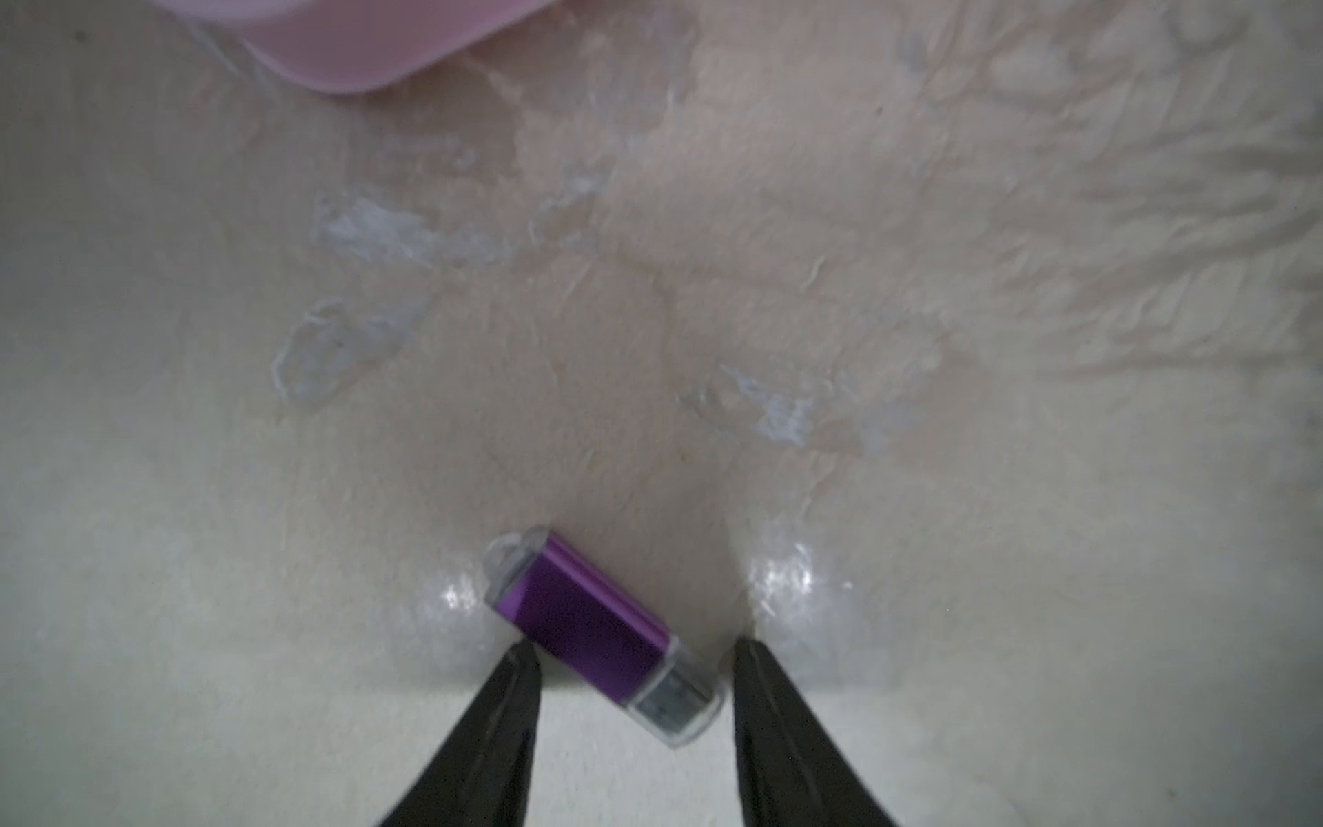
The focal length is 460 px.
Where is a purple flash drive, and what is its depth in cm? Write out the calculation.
Location: (548, 593)
Endpoints: (491, 544), (711, 720)
Size in the image = √((711 - 491)² + (720 - 544)²) = 282 px
Real size ≈ 5.4 cm
Depth = focal length × real size / size in the image = 460 × 5.4 / 282 = 8.8 cm
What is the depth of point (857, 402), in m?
0.082
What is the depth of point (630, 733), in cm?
9.3
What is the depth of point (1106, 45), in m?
0.071
